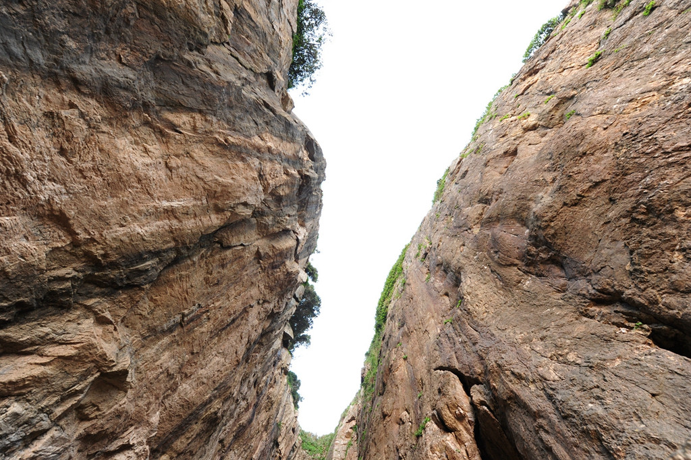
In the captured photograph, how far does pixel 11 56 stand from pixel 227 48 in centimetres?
514

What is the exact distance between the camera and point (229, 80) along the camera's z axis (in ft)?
26.4

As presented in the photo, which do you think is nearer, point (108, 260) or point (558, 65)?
point (108, 260)

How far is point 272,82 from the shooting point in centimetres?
1056

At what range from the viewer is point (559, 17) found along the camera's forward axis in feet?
46.4

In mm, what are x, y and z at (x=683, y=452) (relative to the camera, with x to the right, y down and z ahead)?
(4481, 2940, 3809)

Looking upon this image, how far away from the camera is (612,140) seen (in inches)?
252

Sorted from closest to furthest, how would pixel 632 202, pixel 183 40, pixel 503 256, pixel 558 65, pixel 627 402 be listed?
1. pixel 627 402
2. pixel 632 202
3. pixel 183 40
4. pixel 503 256
5. pixel 558 65

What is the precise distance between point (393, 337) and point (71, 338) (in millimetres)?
12548

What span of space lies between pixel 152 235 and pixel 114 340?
2287 mm

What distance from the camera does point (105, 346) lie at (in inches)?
227

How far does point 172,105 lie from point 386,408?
503 inches

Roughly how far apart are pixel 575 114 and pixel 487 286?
5.28 meters

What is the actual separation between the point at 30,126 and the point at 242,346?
7.74 m

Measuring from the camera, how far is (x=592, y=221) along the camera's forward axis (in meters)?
6.34

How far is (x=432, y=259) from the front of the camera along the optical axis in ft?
43.8

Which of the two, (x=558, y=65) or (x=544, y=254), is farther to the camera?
(x=558, y=65)

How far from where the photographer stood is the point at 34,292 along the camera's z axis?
492 cm

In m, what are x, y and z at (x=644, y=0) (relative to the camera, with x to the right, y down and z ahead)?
(7.99, -6.13, 7.68)

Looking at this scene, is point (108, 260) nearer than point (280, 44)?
Yes

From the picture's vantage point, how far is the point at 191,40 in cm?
721

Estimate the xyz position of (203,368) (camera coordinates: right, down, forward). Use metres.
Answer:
(-4.08, 3.98, 8.27)

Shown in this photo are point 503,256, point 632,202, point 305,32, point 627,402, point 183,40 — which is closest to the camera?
point 627,402
